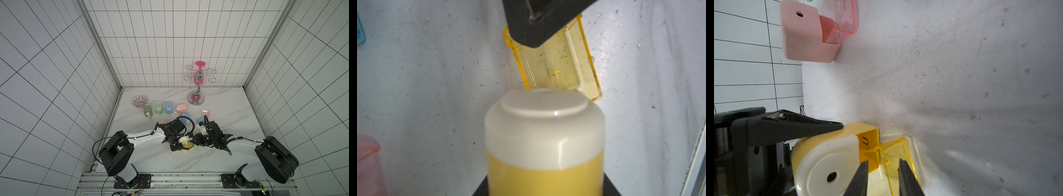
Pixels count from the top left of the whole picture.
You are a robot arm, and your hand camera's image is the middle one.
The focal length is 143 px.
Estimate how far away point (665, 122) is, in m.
0.129
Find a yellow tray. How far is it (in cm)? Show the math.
Position in the image: (561, 64)
Opposite edges: (520, 71), (590, 53)
Size in the image = √((590 − 520)² + (71 − 53)²) = 72 px
Real size ≈ 5.9 cm
Depth = focal length × real size / size in the image = 143 × 5.9 / 72 = 11.7 cm
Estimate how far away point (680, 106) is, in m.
0.128
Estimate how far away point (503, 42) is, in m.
0.115
